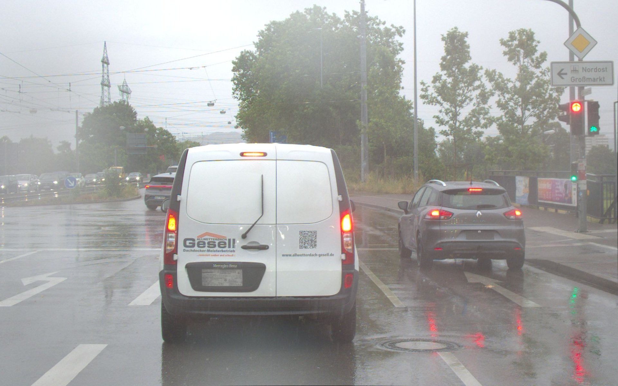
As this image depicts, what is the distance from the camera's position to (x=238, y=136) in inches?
368

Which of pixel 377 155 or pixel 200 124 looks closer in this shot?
pixel 200 124

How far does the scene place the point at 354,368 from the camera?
9.16 metres

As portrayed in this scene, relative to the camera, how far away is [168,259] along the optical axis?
9419 mm

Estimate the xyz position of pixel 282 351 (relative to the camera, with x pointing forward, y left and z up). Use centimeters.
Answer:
(937, 21, -137)

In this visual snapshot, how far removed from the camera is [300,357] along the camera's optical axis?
9.42 metres

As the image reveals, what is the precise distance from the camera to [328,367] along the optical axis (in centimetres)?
934

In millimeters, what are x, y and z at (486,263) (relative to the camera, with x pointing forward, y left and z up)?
(17424, -2833, -1177)

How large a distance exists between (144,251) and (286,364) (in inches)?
60.2

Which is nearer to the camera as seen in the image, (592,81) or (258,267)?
(258,267)

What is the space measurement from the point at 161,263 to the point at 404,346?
218 cm

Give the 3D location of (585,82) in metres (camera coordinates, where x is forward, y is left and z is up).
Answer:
(26.57, -6.72, 2.56)

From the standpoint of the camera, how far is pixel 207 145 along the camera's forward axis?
9420 millimetres

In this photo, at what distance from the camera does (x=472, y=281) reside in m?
17.5

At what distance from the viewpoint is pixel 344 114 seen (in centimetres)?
7990

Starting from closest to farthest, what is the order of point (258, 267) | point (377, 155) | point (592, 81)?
point (258, 267) → point (592, 81) → point (377, 155)

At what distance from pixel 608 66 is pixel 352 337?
18907mm

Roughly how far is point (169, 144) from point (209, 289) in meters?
1.27

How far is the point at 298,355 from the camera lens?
9389 mm

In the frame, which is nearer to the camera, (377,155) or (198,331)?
(198,331)

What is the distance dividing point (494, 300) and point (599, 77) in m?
11.0

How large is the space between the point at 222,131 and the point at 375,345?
7.50 feet

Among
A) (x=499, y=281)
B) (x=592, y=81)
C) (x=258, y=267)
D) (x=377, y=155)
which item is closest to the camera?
(x=258, y=267)
